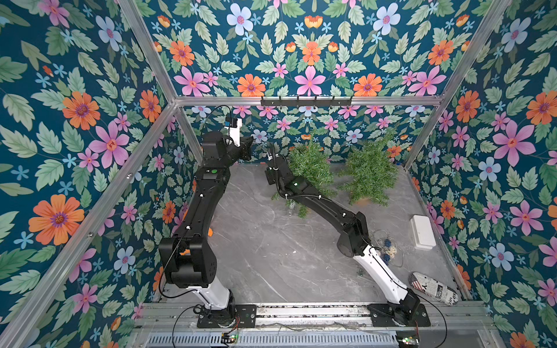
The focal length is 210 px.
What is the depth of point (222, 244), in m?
0.928
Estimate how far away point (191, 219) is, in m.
0.486
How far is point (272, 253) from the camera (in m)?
0.906
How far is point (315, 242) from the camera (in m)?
0.937
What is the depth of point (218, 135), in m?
0.615
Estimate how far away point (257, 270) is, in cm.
85.9
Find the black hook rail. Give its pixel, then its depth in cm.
(265, 103), 93.3 cm
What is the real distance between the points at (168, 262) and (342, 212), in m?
0.458
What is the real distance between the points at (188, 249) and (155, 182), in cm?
57.0
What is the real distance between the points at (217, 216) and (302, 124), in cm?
61.3
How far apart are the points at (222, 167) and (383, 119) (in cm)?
81.7
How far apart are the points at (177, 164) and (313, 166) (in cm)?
67.7
